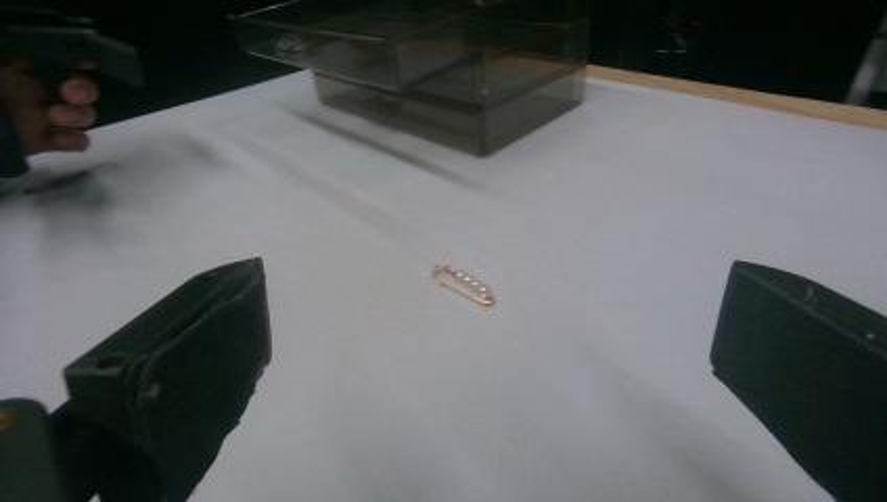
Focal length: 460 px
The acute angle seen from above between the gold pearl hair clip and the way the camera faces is 42 degrees.
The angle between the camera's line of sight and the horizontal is 37 degrees.
